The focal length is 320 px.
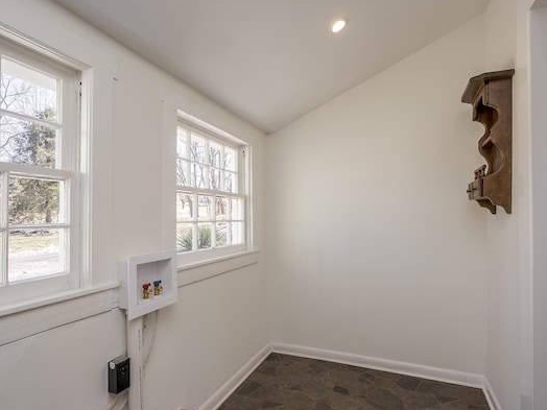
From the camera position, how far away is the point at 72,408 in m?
1.24

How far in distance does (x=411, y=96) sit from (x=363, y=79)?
0.43 m

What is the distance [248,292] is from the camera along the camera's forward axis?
2741 mm

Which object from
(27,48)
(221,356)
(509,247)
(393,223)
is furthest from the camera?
(393,223)

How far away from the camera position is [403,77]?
2.70 m

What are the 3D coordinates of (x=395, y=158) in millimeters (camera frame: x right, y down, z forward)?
(1022, -394, 2694)

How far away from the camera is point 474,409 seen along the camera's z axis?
2156 millimetres

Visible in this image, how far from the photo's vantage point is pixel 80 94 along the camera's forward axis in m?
1.37

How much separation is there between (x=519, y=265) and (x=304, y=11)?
1762mm

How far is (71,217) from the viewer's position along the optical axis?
131 cm

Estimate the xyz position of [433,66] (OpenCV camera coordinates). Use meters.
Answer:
(1.29, -1.12, 2.61)

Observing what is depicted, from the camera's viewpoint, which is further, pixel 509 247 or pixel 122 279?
pixel 509 247

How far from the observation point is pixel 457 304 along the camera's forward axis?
2.52 metres

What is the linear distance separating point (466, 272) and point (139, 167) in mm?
2476

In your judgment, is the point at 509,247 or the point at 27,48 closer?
the point at 27,48

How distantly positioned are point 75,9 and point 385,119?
7.49 feet

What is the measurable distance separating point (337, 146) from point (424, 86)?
2.72ft

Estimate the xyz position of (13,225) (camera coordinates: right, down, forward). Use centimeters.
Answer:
(-94, 8, 112)

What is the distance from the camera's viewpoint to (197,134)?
224 centimetres

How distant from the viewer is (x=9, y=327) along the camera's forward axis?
1.04 meters

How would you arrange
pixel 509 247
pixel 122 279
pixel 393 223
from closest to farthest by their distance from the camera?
pixel 122 279 < pixel 509 247 < pixel 393 223

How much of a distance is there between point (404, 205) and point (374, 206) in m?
0.24

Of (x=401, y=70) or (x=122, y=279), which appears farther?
(x=401, y=70)
